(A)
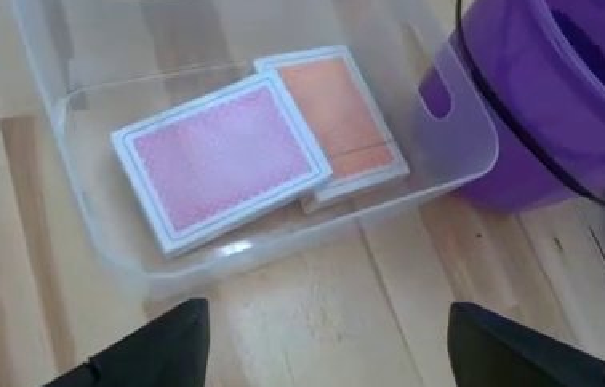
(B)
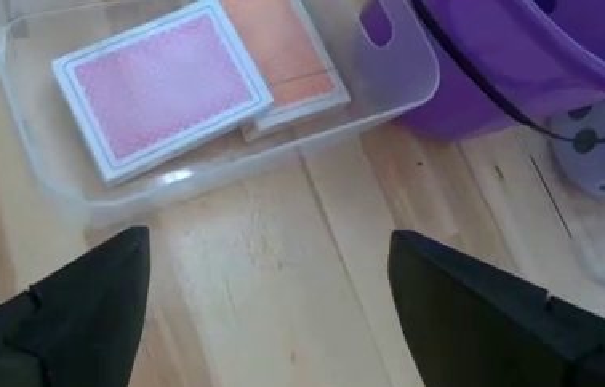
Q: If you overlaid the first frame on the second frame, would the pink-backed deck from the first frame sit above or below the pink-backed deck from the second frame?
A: Below
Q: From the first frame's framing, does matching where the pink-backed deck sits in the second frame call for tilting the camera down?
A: Yes
